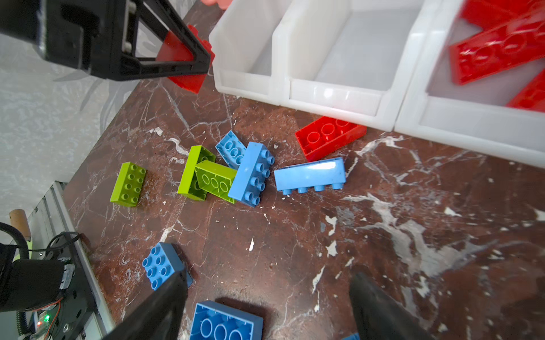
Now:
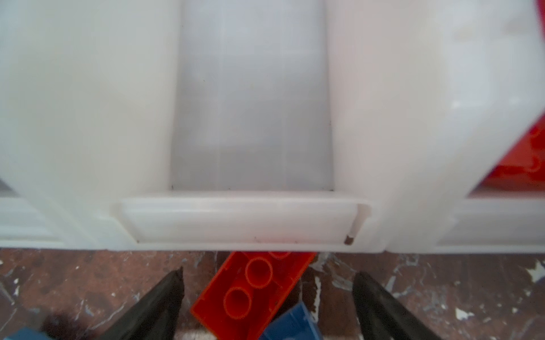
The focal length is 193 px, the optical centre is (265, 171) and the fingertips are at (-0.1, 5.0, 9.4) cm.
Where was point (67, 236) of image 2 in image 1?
[270, 92]
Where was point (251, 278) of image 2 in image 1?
[323, 130]
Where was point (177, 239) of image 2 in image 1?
[302, 101]
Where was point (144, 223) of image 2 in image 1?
[295, 90]
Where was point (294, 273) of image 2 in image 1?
[344, 131]
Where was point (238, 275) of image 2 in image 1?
[318, 127]
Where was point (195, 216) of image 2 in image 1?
[314, 89]
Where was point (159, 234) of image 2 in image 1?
[297, 96]
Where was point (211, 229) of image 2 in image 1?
[317, 97]
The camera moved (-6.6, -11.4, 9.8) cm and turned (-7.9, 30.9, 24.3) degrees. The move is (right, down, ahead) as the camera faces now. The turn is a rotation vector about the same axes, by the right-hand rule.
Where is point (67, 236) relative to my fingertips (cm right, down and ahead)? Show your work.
In image 1: (270, 92)
Lens distortion: small, but non-square pixels can throw off triangulation
Estimated depth ≈ 8.1 cm
Right of the camera = (x − centre x) × depth / focal length = (67 − 265) × 8.1 / 193 = -8.3 cm
Down from the camera = (y − centre y) × depth / focal length = (236 − 171) × 8.1 / 193 = 2.7 cm
Offset = (right, down, depth) − fingertips = (-8.3, 2.7, 8.1) − (-0.1, 5.0, 9.4) = (-8.2, -2.3, -1.3) cm
Between the fingers? no
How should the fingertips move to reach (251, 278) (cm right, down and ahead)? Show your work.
In image 1: (323, 130)
Lens distortion: small
With the camera's turn undone = (323, 130) rotated by (7.9, -30.9, -24.3) degrees = (190, 102)
Parallax in y = 102 − 278 = -176 px
Pixels from centre = 102 − 171 = -69 px
Depth = (focal length × move down − pixels from centre × move ahead) / parallax = (193 × (-11.4) − (-69) × 9.8) / (-176) = (-2200.2 − (-676.2)) / (-176) = -1524 / (-176) = 8.7 cm
Right of the camera ≈ -0.6 cm
Down from the camera ≈ 4.5 cm
Offset = (right, down, depth) − fingertips = (-0.6, 4.5, 8.7) − (-0.1, 5.0, 9.4) = (-0.5, -0.5, -0.7) cm
Between the fingers? yes
